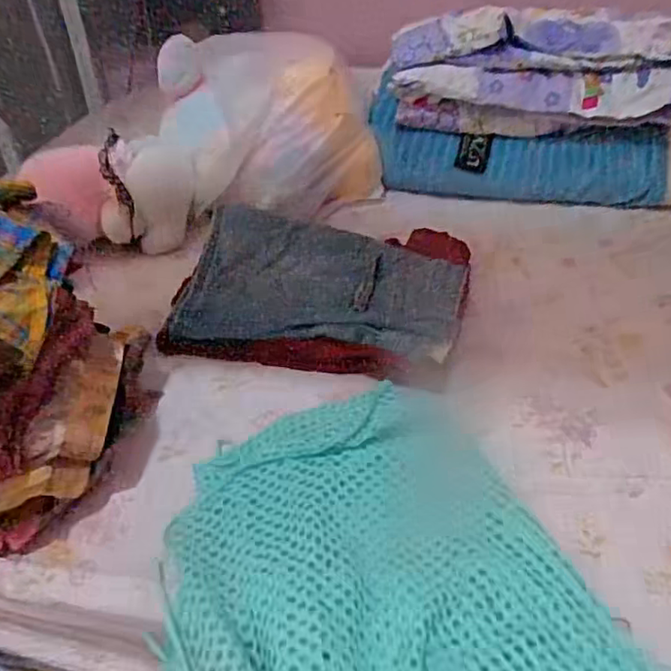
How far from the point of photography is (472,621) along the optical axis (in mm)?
448

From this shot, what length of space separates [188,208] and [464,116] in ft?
1.461

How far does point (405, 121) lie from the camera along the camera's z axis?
0.928m

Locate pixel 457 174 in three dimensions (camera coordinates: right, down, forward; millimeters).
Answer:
(197, -260, 963)

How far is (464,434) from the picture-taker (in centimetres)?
61.2

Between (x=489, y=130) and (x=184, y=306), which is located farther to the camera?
(x=489, y=130)

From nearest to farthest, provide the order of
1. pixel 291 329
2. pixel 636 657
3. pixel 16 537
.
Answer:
pixel 636 657 < pixel 16 537 < pixel 291 329

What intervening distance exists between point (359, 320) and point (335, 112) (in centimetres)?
36.9

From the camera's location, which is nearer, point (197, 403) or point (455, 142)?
point (197, 403)

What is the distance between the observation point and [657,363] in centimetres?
68.2

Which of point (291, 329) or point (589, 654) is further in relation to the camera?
point (291, 329)

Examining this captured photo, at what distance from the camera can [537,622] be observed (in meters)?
0.448

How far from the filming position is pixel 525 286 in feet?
2.567

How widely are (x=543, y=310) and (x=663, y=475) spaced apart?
250 millimetres

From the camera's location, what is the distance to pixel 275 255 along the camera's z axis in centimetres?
79.2

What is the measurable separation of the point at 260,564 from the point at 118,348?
10.40 inches

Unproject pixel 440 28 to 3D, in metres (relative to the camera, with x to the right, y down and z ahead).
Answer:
(0.159, -0.466, 0.907)

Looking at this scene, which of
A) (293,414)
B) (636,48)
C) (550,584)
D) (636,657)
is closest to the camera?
(636,657)

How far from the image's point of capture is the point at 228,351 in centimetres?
72.6

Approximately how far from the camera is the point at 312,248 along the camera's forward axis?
2.626 ft

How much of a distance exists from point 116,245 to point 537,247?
60.7 cm

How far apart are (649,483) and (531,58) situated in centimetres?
61.8

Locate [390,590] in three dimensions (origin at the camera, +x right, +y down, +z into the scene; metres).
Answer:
(0.045, 0.206, 0.483)
